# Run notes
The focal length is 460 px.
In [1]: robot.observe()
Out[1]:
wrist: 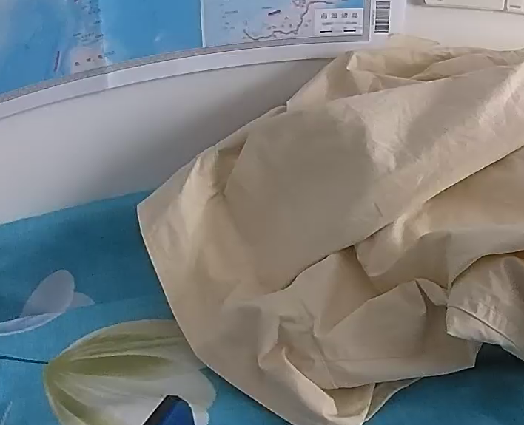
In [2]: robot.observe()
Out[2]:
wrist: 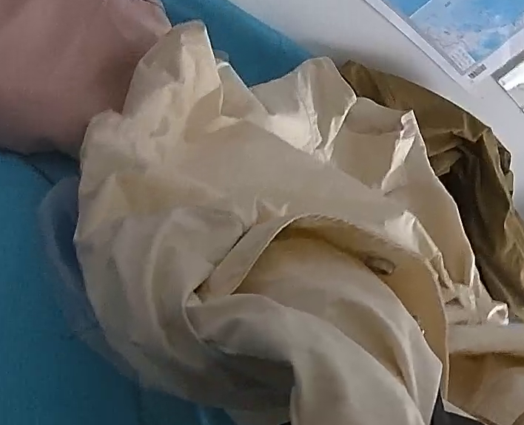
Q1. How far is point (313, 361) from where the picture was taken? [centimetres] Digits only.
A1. 8.2

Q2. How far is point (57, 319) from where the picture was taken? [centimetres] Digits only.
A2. 19.7

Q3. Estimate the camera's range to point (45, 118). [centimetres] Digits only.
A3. 22.0

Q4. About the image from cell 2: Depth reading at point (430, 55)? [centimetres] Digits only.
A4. 49.4

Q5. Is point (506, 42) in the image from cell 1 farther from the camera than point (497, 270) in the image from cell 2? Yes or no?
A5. No

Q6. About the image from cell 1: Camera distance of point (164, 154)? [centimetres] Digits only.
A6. 35.1

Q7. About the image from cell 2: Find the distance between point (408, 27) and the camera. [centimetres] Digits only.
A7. 46.4

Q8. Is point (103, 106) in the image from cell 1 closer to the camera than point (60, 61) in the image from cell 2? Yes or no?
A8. No

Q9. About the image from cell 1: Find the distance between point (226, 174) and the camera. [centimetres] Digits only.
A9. 29.3

